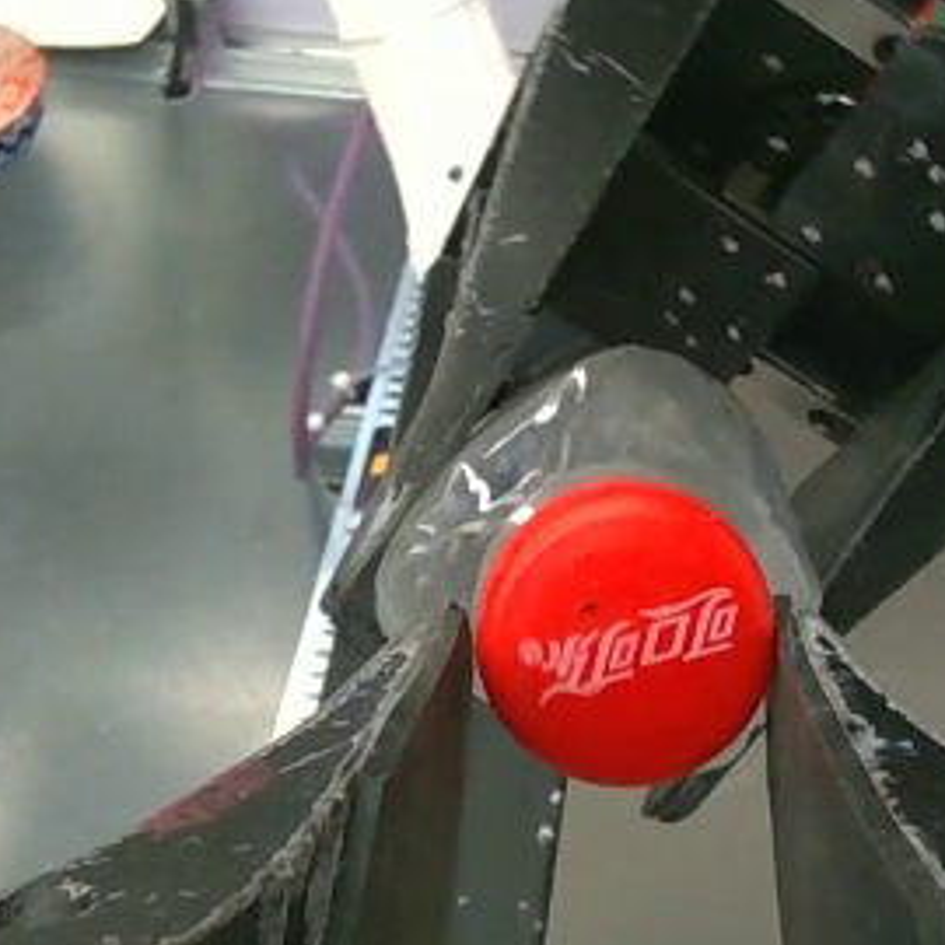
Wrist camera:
Compute the norm of the vector from the red cap at x=628, y=624 to the bottle at x=610, y=537. Answer in a sentence.
Answer: I get 0.9 cm.
The red cap less wide than 5.7 cm? Write 1 for yes and 0 for no.
Answer: 1
